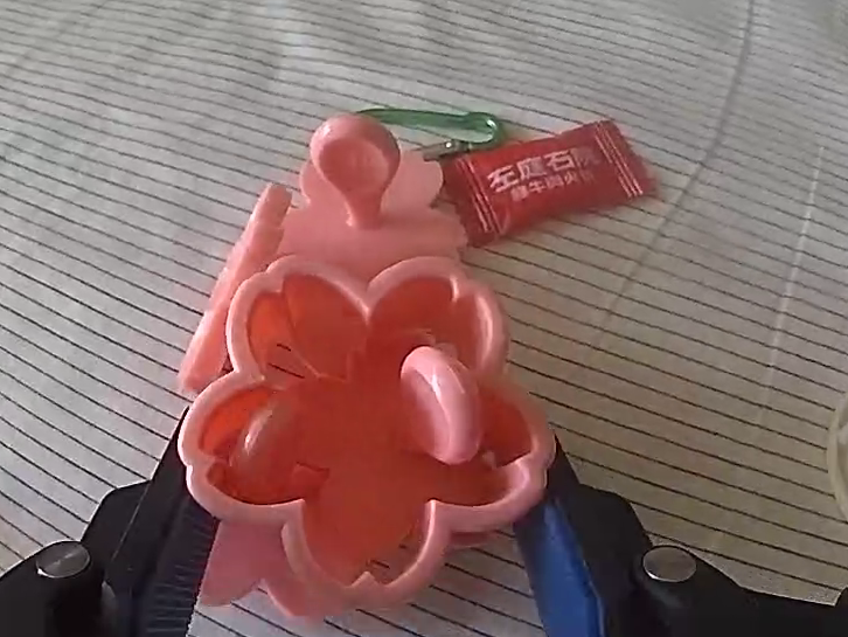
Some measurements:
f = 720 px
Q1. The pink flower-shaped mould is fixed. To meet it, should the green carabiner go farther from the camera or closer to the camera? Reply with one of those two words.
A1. closer

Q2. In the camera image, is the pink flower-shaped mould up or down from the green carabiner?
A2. down

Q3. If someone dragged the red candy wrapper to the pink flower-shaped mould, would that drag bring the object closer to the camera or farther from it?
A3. closer

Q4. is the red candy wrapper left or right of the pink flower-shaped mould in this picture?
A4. right

